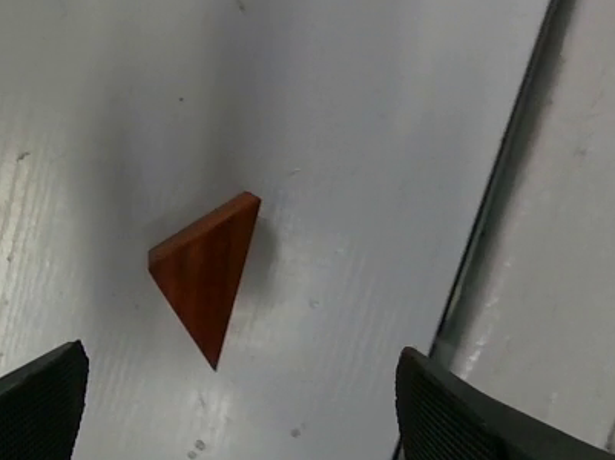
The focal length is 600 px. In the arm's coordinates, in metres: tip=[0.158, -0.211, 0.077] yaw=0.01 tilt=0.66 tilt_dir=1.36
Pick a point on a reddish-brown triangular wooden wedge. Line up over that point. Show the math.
Reddish-brown triangular wooden wedge: at (197, 266)
Spot straight below the gripper: (220, 305)
Error right in the image ≈ -0.007 m
Error up in the image ≈ 0.013 m
Image right, in the arm's axes = (cos(yaw), sin(yaw)) = (cos(0.01), sin(0.01)) = (1.000, 0.010)
Image up, in the arm's axes = (-sin(yaw), cos(yaw)) = (-0.010, 1.000)
Move = error right × image right + error up × image up = -0.007 × (1.000, 0.010) + 0.013 × (-0.010, 1.000) = (-0.007, 0.013) m
Goal = tip + move = (0.158, -0.211) + (-0.007, 0.013) = (0.151, -0.198) m
Length of the move = √((-0.007)² + 0.013²) = 0.015 m
Lined up before moving (within 0.02 m)? 0.015 < 0.02, so yes
